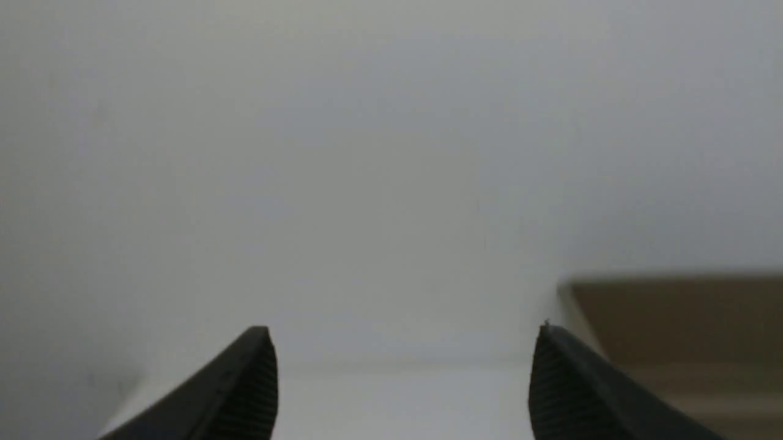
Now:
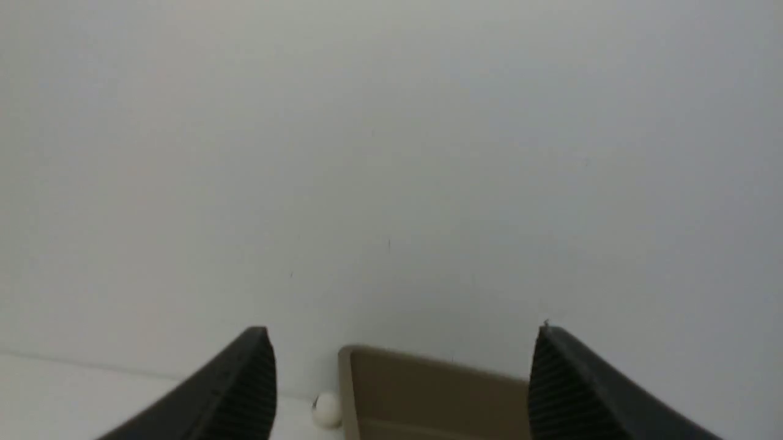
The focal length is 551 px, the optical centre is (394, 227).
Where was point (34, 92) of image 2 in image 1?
[179, 72]
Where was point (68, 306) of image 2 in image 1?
[273, 275]
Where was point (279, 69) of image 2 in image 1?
out of view
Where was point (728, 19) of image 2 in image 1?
out of view
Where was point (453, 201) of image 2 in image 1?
[638, 37]
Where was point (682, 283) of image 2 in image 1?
out of view
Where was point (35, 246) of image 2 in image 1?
[227, 224]
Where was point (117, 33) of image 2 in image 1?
out of view
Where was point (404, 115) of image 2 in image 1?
out of view
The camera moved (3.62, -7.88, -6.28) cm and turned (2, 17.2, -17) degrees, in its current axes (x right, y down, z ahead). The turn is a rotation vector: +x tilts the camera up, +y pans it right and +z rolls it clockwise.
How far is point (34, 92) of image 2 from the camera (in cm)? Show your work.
Same point in image 1: (179, 72)
Lens distortion: small
Without the rotation = (179, 72) rotated by (-2, -17.2, 17) degrees = (29, -23)
Parallax in y = -23 - 92 = -115 px
Pixels from centre = -23 - 227 = -250 px
Depth = (focal length * move down - pixels from centre * move ahead) / parallax = (551 * (-7.88) - (-250) * (-6.28)) / (-115) = (-4341.88 - 1570) / (-115) = -5911.88 / (-115) = 51.4 cm
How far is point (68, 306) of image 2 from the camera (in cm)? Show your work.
Same point in image 1: (273, 275)
Lens distortion: small
Without the rotation = (273, 275) rotated by (-2, -17.2, 17) degrees = (70, 233)
Parallax in y = 233 - 306 = -73 px
Pixels from centre = 233 - 227 = 6 px
Depth = (focal length * move down - pixels from centre * move ahead) / parallax = (551 * (-7.88) - 6 * (-6.28)) / (-73) = (-4341.88 - (-37.68)) / (-73) = -4304.2 / (-73) = 59.0 cm
